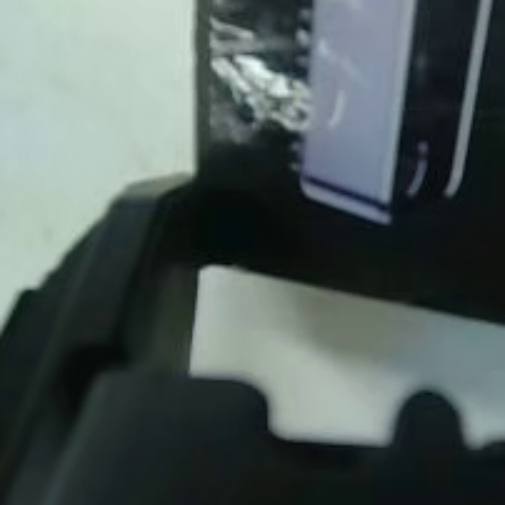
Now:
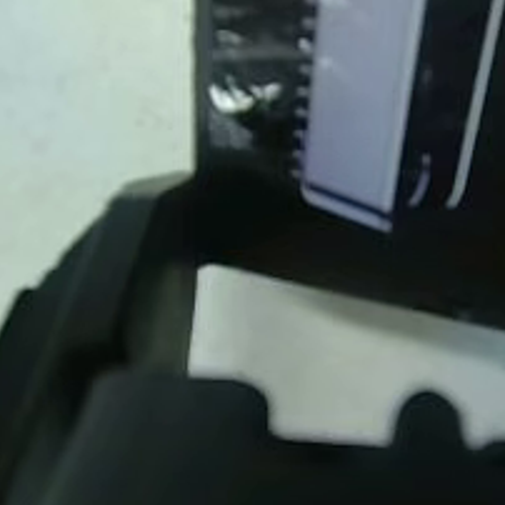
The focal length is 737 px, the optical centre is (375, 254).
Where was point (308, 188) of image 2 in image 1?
moved
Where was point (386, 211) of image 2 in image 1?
moved
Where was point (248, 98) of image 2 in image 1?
moved
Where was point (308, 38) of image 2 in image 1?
moved
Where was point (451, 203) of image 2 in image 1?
moved
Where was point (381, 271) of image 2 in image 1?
on the gripper
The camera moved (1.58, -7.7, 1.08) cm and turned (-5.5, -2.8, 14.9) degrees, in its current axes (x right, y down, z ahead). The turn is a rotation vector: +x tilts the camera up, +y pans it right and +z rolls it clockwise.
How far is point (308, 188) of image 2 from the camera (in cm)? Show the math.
Same point in image 1: it moved, so can't triangulate
Estimated depth ≈ 10.4 cm
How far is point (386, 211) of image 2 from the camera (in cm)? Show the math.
Same point in image 1: it moved, so can't triangulate
Estimated depth ≈ 10.3 cm
